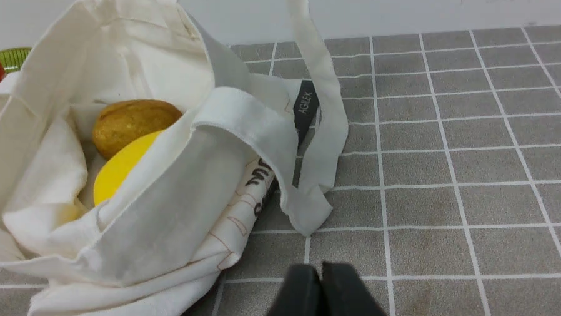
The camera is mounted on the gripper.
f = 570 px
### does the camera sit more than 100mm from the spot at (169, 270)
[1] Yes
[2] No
1

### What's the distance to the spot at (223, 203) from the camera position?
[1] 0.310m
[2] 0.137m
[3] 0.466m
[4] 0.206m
1

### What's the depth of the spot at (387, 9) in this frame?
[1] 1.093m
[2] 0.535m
2

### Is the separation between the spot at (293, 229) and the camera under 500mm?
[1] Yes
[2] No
1

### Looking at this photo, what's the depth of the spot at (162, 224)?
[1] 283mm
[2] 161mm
1

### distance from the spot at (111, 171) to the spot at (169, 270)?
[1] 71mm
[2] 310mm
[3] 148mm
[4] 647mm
1

